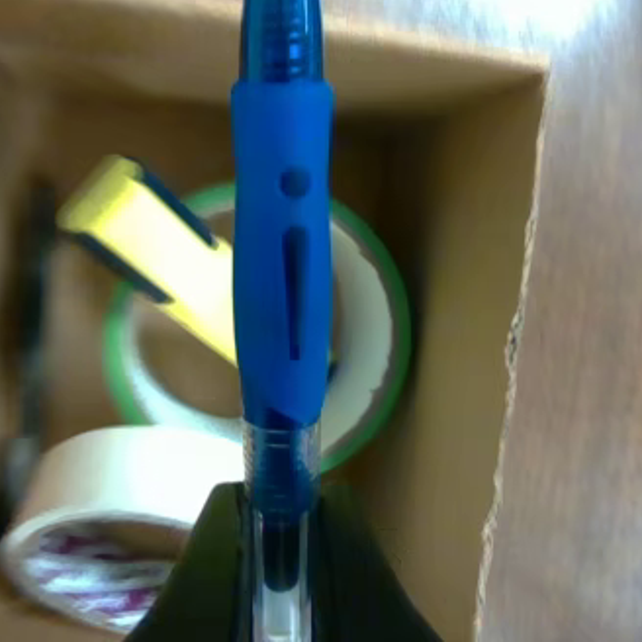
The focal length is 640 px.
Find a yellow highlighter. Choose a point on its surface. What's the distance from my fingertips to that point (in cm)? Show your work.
Where the fingertips would meet: at (285, 516), depth ≈ 9.5 cm
Yellow highlighter: at (122, 218), depth ≈ 14.5 cm
Ahead = object depth - fingertip depth = 14.5 - 9.5 = 5.0 cm
Right of the fingertips ≈ -3.8 cm
Down from the fingertips ≈ -5.0 cm
Straight-line distance = √(ahead² + right² + down²) = √(5.0² + (-3.8)² + (-5.0)²) = 8.0 cm
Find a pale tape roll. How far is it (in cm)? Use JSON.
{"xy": [126, 478], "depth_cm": 16.5}
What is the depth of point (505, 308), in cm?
14.6
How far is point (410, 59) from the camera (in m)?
0.140
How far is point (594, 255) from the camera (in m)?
0.260
